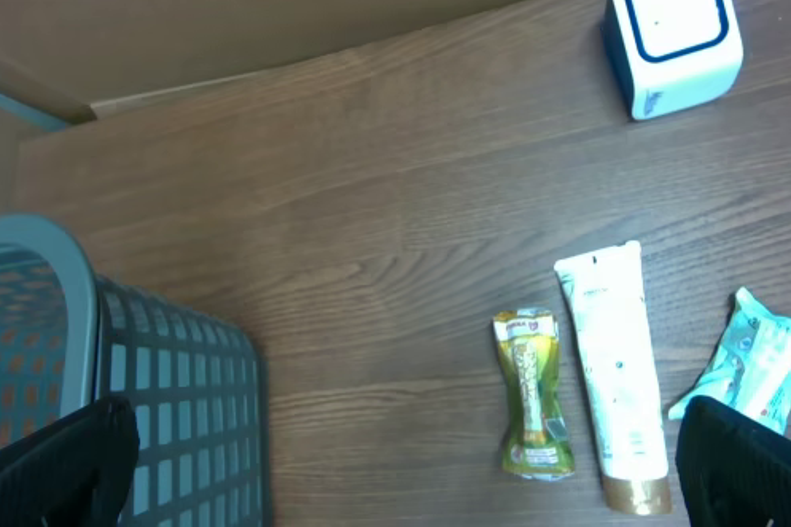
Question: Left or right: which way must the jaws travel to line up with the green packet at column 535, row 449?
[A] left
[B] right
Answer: [B] right

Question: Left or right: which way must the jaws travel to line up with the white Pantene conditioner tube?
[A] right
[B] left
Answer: [A] right

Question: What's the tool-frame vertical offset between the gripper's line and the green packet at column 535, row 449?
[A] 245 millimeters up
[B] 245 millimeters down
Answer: [B] 245 millimeters down

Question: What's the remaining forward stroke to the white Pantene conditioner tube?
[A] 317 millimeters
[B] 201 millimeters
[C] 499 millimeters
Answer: [A] 317 millimeters

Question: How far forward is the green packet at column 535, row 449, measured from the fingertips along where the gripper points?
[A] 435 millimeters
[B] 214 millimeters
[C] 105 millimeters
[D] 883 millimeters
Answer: [B] 214 millimeters

